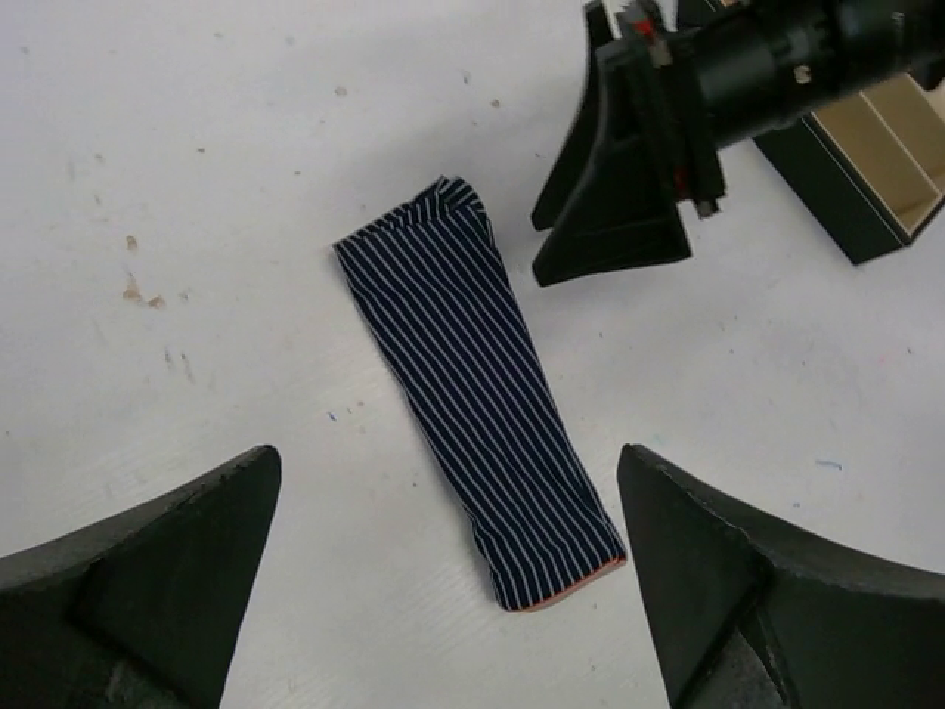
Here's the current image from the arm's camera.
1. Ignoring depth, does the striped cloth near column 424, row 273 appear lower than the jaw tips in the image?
No.
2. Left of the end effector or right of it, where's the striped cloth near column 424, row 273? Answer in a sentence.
From the hand's current position, the striped cloth near column 424, row 273 is to the left.
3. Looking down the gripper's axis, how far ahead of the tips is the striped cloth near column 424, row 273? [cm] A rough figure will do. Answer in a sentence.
Depth-wise, along the approach, the striped cloth near column 424, row 273 lies in front of the fingers by 20 cm.
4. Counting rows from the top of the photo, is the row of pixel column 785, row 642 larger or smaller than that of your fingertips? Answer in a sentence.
The row number is larger for pixel column 785, row 642.
